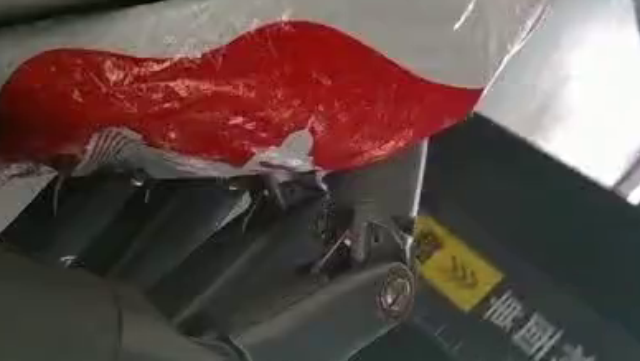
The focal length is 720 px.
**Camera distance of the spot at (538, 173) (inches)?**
11.7 inches.

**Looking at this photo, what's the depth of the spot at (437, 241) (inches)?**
11.6 inches.

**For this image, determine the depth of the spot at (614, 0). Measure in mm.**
685 millimetres.

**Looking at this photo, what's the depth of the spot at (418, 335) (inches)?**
10.8 inches.

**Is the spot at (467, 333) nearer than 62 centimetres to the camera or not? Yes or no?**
Yes.

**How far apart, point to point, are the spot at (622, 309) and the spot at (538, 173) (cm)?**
6.8 centimetres.

